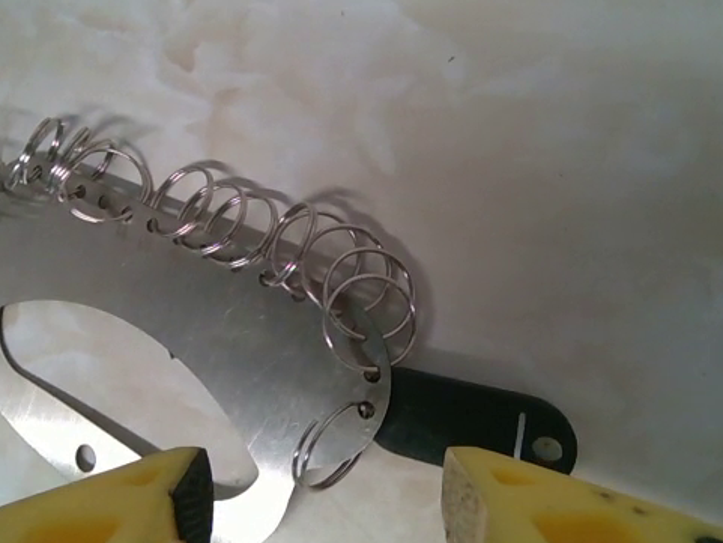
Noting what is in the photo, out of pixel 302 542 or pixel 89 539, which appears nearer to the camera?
pixel 89 539

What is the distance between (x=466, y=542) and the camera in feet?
0.271

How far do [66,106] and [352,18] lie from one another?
98mm

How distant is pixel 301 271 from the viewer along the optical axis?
15.5 cm

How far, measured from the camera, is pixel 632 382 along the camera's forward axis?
13.1 cm

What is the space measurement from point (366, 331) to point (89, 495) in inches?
3.29

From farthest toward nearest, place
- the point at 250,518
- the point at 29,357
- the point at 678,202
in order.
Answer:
the point at 29,357 → the point at 250,518 → the point at 678,202

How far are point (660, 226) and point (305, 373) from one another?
0.293ft

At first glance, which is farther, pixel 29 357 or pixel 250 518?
pixel 29 357

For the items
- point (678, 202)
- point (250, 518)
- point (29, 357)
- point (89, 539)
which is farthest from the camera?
point (29, 357)

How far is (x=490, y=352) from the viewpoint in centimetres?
14.0

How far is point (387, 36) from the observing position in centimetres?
15.3

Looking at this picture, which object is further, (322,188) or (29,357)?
(29,357)

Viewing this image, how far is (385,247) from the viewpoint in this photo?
149 millimetres

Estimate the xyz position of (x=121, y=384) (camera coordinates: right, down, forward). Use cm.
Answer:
(-7.0, 3.3, 16.9)

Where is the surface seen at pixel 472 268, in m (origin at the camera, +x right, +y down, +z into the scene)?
(0.026, -0.001, 0.143)

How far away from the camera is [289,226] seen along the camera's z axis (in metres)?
0.157

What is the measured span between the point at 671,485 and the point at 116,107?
6.95 inches

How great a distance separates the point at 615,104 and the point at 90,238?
14.9 cm

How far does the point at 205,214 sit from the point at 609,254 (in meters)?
0.105

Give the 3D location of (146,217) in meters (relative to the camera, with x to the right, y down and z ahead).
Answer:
(-0.064, -0.016, 0.171)

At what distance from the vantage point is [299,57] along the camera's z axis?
0.526ft

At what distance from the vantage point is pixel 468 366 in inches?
5.56
